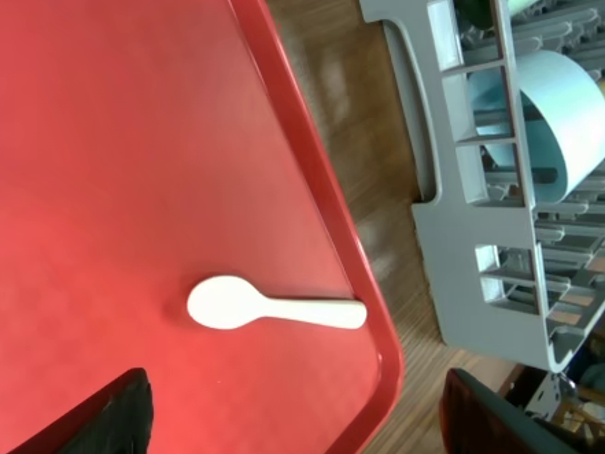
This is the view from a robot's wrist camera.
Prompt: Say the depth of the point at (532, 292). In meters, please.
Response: 0.352

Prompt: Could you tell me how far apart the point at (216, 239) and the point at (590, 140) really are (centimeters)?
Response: 25.2

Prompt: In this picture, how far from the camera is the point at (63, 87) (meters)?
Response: 0.217

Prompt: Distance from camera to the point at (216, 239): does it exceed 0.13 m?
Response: Yes.

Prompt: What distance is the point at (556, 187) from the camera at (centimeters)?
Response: 31.2

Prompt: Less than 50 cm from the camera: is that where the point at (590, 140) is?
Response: Yes.

